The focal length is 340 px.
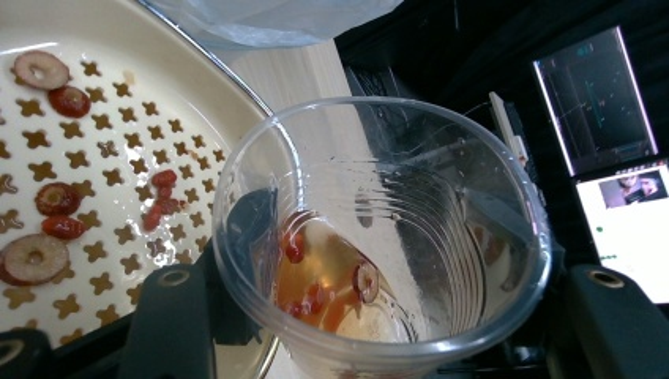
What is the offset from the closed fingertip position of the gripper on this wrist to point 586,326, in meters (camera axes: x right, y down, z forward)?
(0.035, 0.017, -0.053)

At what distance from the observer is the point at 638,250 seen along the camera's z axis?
1813mm

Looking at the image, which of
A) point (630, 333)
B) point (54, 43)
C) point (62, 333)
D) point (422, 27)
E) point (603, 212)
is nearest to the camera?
point (630, 333)

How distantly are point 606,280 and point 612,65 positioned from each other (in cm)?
214.4

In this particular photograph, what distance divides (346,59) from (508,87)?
953 millimetres

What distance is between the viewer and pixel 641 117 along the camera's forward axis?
1.67 m

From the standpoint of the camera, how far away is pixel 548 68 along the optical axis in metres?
1.81

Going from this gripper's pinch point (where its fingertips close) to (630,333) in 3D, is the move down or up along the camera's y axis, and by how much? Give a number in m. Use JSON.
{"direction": "down", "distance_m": 0.017}

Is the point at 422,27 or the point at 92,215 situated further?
the point at 422,27

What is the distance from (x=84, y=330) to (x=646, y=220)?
2406 millimetres

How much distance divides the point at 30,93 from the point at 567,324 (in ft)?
0.55

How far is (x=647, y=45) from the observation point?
1723mm

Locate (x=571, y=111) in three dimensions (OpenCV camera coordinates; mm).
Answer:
(1246, -408, 1782)

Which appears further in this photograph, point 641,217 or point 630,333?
point 641,217

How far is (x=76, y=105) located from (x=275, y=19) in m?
0.14

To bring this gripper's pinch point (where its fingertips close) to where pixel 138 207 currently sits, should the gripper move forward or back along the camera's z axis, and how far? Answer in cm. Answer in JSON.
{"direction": "forward", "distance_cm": 2.1}

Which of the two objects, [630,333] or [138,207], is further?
[138,207]

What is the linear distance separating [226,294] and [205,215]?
0.290ft

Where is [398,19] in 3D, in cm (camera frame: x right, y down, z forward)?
(30.9, -81.3, 163.9)

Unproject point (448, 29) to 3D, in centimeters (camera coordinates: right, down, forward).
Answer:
(58.8, -81.8, 174.5)

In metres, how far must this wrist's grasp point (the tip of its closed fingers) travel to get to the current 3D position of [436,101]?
2.27

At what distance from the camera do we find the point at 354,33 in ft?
5.81

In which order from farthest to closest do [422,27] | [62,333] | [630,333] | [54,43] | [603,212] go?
[603,212] → [422,27] → [54,43] → [62,333] → [630,333]

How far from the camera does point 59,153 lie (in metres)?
0.12

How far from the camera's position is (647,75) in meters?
1.74

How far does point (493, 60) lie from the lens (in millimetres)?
2021

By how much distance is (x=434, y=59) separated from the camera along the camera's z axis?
221.7 centimetres
